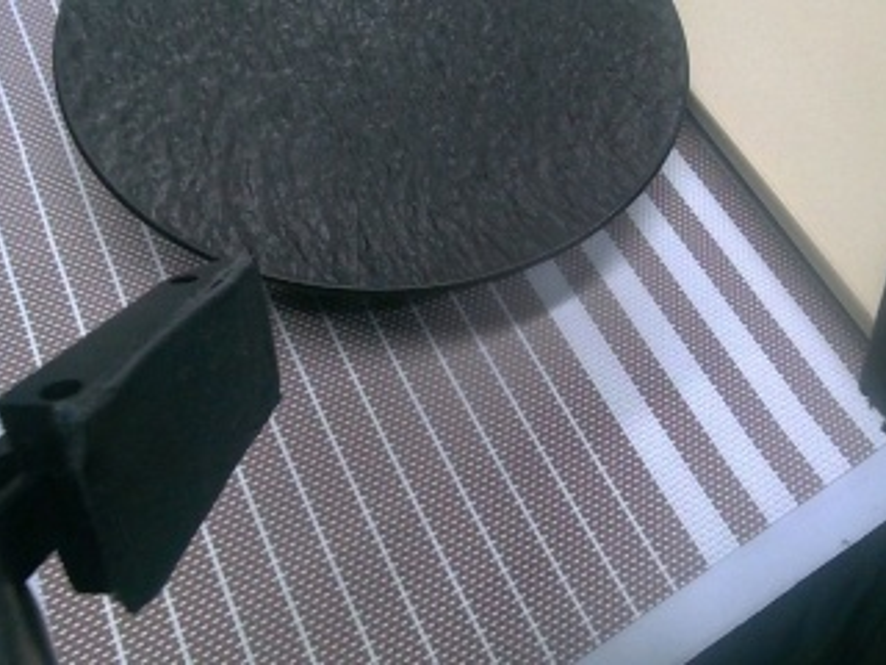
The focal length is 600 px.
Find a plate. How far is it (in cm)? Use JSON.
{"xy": [364, 126], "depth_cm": 20.7}
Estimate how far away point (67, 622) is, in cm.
14.4
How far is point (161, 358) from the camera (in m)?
0.064
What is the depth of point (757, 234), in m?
0.218
